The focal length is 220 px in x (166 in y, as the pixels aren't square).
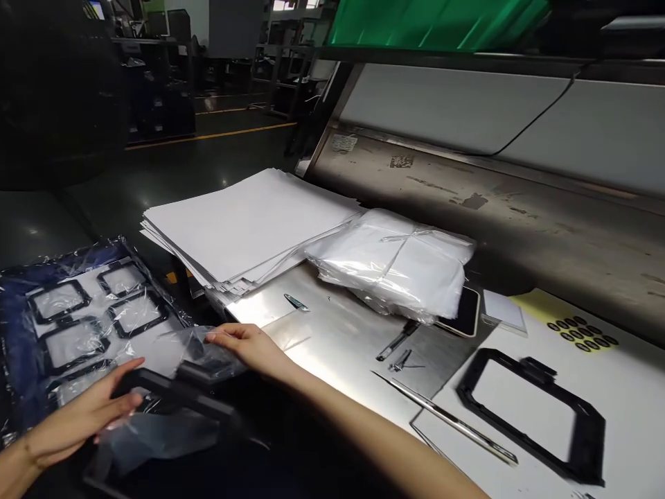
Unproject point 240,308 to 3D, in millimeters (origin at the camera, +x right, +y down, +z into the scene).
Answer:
(-158, 149, 391)

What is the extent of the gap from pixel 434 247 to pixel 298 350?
0.380 m

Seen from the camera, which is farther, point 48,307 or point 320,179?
point 320,179

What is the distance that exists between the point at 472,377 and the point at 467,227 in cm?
41.5

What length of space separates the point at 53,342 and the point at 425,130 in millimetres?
1093

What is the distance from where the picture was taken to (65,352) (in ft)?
1.066

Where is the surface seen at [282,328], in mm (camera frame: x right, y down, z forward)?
(-77, 177, 377)

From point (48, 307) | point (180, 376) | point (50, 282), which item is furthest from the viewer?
point (50, 282)

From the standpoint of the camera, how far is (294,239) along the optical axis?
0.524 m

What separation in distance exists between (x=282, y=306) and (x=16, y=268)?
73.0 centimetres

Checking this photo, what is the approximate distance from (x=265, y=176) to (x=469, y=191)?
19.17 inches

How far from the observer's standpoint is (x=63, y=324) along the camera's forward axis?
1.136 feet

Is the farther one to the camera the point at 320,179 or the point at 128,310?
the point at 320,179

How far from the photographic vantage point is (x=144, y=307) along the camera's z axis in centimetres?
47.3

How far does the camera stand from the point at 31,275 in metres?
0.323

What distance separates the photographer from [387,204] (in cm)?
74.1

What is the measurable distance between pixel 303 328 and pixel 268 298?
9.2cm

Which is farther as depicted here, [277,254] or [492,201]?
[492,201]

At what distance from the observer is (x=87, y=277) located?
0.442m

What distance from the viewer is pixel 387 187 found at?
2.309 feet

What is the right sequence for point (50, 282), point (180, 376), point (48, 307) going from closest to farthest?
1. point (180, 376)
2. point (48, 307)
3. point (50, 282)

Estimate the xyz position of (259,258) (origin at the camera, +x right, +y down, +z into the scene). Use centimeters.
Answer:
(-13.5, 2.6, 44.0)

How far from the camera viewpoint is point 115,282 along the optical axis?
0.475m
